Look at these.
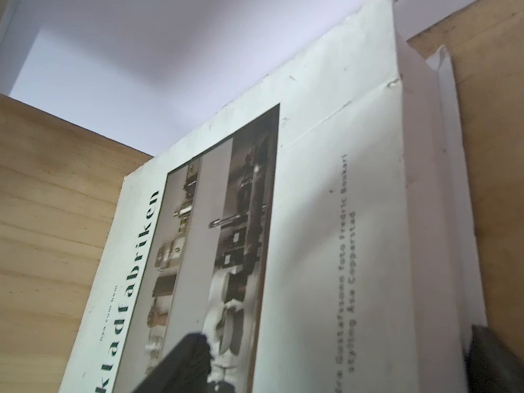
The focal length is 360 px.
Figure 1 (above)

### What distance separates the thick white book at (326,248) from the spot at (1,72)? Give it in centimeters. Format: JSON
{"answer_cm": 32.6}

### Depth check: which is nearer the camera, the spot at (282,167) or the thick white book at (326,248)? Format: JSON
{"answer": "thick white book at (326,248)"}

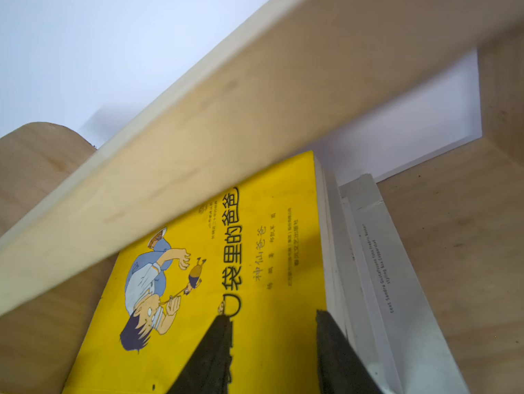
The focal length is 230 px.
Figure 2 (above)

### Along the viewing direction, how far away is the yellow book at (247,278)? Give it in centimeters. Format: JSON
{"answer_cm": 13.0}

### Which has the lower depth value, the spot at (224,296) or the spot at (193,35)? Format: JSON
{"answer": "spot at (224,296)"}

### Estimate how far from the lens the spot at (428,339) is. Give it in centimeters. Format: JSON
{"answer_cm": 14.0}

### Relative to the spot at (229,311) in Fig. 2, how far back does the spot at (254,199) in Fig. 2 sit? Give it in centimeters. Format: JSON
{"answer_cm": 2.7}

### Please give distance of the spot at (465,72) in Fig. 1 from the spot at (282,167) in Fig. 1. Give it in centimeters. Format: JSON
{"answer_cm": 8.2}

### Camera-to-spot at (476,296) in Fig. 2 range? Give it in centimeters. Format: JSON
{"answer_cm": 16.6}

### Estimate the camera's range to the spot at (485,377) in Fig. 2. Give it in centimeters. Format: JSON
{"answer_cm": 14.2}

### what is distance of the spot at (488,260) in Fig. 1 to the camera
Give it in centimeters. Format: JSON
{"answer_cm": 10.3}

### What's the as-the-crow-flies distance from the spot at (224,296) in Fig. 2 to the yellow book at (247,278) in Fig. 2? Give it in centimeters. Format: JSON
{"answer_cm": 1.7}

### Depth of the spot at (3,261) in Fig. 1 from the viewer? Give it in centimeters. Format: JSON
{"answer_cm": 25.9}

